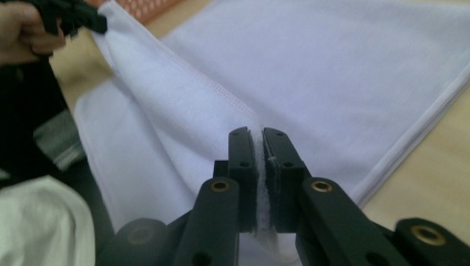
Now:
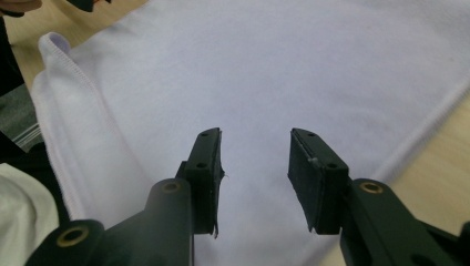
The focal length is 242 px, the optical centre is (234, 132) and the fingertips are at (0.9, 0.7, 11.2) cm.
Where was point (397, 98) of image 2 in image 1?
[395, 97]
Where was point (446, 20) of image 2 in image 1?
[439, 27]
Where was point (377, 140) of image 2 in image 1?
[377, 135]
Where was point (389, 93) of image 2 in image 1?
[388, 94]
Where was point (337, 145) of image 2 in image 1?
[340, 142]
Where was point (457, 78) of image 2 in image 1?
[450, 76]
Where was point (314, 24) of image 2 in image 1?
[317, 39]
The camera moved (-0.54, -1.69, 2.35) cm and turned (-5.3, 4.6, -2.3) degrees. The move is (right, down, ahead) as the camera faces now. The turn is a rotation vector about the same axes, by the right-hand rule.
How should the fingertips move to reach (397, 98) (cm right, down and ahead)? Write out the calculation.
Match in image 1: (395, 97)
Lens distortion: small
With the camera's turn undone = (395, 97) rotated by (5.3, -4.6, 2.3) degrees = (372, 82)
Shift in x = 372 - 397 = -25 px
Pixels from centre = 372 - 234 = 138 px
Depth = (focal length * move right - pixels from centre * move ahead) / shift = (242 * (-0.54) - 138 * 2.35) / (-25) = (-130.68 - 324.3) / (-25) = -454.98 / (-25) = 18.2 cm
Right of the camera = (x - centre x) * depth / focal length = (397 - 234) * 18.2 / 242 = 12.3 cm
Down from the camera = (y - centre y) * depth / focal length = (98 - 132) * 18.2 / 242 = -2.6 cm
Offset = (right, down, depth) - fingertips = (12.3, -2.6, 18.2) - (0.9, 0.7, 11.2) = (11.4, -3.3, 7.0) cm
Is that point where the fingertips would close? no
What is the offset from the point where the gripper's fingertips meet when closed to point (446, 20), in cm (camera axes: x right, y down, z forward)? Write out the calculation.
Match in image 1: (439, 27)
Lens distortion: small
With the camera's turn undone = (439, 27) rotated by (5.3, -4.6, 2.3) degrees = (420, 15)
Shift in x = 420 - 446 = -26 px
Pixels from centre = 420 - 234 = 186 px
Depth = (focal length * move right - pixels from centre * move ahead) / shift = (242 * (-0.54) - 186 * 2.35) / (-26) = (-130.68 - 437.1) / (-26) = -567.78 / (-26) = 21.8 cm
Right of the camera: about 19.2 cm
Down from the camera: about -10.2 cm
Offset = (right, down, depth) - fingertips = (19.2, -10.2, 21.8) - (0.9, 0.7, 11.2) = (18.3, -10.9, 10.6) cm
Is that point where the fingertips would close? no
